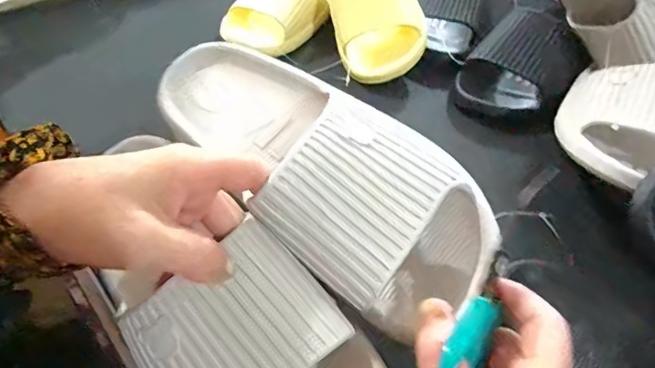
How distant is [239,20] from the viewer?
56.3 cm

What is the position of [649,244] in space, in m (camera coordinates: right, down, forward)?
(0.227, 0.043, 0.325)

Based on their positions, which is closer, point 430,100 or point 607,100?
point 607,100

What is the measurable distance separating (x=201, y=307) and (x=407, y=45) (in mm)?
392

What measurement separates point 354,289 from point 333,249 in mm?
25

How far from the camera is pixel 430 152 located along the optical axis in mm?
286

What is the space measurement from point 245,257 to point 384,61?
350mm

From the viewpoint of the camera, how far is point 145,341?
0.249 metres

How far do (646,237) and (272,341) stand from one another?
27.1 cm

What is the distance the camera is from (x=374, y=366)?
0.856 ft

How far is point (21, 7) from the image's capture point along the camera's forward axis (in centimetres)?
59.3

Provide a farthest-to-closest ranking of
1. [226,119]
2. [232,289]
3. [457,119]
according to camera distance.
[457,119], [226,119], [232,289]

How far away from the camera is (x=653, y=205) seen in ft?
1.080

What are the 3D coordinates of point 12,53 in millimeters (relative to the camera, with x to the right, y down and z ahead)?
(-440, -183, 646)

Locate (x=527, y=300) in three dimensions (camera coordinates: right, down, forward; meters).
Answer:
(0.098, 0.057, 0.227)

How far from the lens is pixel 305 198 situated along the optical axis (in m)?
0.247

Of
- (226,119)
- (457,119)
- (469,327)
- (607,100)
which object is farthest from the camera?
(457,119)

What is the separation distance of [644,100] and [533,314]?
10.91 inches

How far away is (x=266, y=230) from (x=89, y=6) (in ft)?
1.864

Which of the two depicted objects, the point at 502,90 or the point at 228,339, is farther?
the point at 502,90

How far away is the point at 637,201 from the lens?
1.095ft

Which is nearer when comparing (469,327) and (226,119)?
(469,327)

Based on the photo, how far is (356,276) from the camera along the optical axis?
25.4cm
